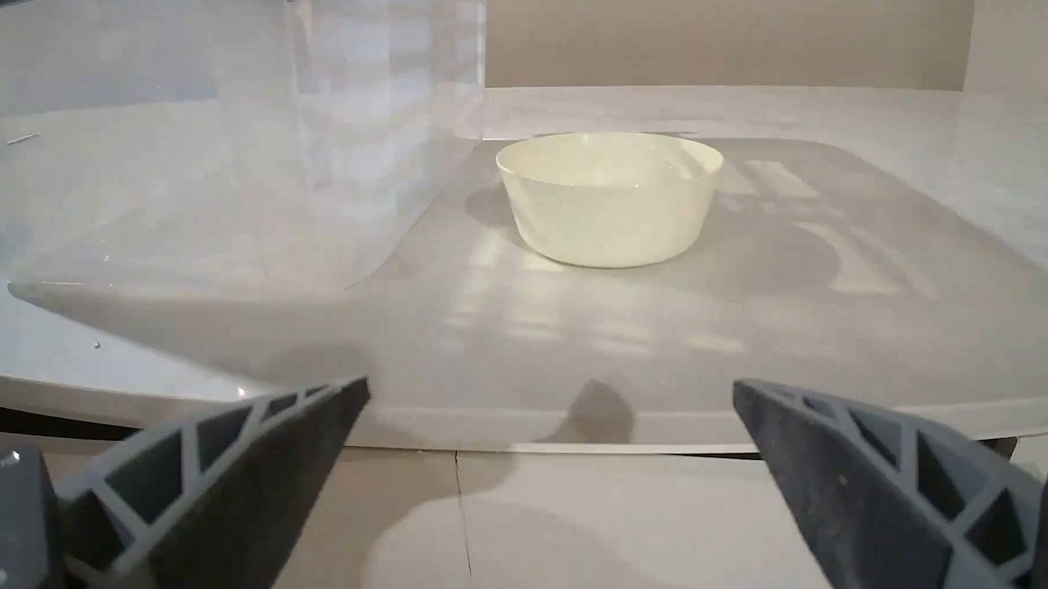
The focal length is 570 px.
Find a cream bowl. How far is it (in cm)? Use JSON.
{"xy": [594, 200], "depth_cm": 25.2}
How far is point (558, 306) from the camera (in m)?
0.247
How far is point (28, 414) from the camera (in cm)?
18.9
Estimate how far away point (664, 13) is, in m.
1.105
